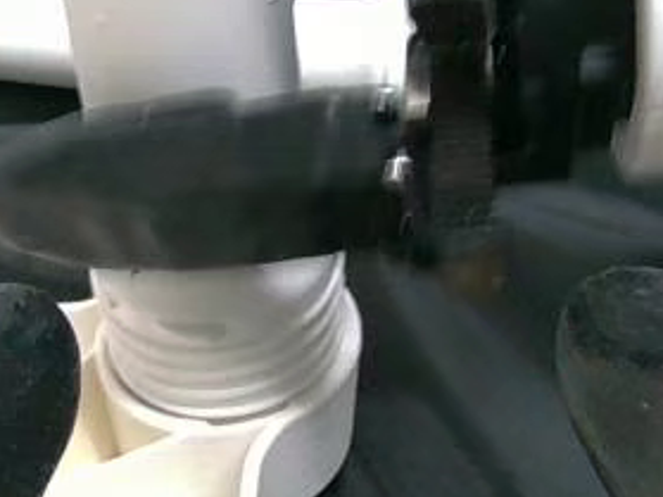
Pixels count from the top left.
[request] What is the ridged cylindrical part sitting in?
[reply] It is sitting in a rounded, off-white holder or fitting.
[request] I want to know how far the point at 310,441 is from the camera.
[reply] Looks like 21.2 centimeters.
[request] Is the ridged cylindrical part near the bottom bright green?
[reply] No, it's white.
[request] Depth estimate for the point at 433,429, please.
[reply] About 23.8 centimeters.
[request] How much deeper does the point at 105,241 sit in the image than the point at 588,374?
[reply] My estimate is 7.0 centimeters.
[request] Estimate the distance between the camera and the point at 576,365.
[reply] About 10.2 centimeters from the camera.
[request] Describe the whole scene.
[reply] A close-up, blurry view shows a pale cylindrical object with a dark, rounded piece crossing in front of it. Below that, a ridged section meets an off-white fitting. The background is mostly dark grey, with dark rounded shapes at the lower left and right edges.
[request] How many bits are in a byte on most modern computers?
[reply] Eight bits.
